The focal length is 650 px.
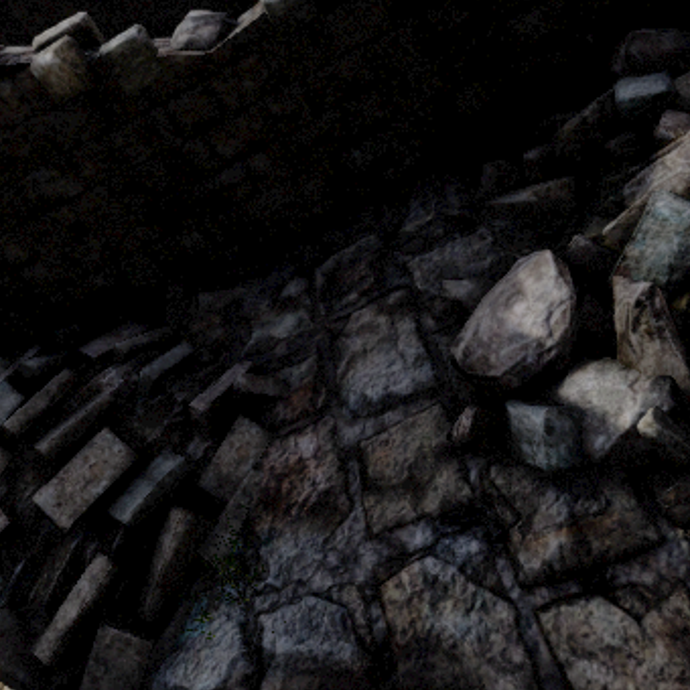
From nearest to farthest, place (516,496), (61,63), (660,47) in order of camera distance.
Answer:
(516,496) → (61,63) → (660,47)

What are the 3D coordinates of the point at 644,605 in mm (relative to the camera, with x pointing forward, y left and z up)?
(3689, -1430, -1241)

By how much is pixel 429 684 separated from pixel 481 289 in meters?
2.61

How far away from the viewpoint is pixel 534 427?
4119mm

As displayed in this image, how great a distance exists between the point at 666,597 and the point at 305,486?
2.18 metres

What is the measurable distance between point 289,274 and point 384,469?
7.50ft

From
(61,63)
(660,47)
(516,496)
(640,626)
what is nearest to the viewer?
(640,626)

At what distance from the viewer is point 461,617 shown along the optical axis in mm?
3973

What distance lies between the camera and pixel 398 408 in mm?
4888

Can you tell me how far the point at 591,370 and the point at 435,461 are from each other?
113cm

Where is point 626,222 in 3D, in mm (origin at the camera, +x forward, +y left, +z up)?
(4502, -1801, 843)

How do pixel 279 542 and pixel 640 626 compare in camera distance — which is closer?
pixel 640 626

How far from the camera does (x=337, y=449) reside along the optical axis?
488 centimetres

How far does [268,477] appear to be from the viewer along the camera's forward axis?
4944 millimetres

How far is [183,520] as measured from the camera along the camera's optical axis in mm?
4595

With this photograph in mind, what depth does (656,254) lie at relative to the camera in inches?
167

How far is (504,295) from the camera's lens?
15.0ft

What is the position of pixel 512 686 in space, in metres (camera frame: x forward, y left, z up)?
(3.71, -0.79, -1.67)

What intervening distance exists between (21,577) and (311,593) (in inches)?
82.9

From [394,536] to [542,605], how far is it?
0.91 meters

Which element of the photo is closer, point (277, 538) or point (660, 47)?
point (277, 538)

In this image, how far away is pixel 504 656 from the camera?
379 centimetres
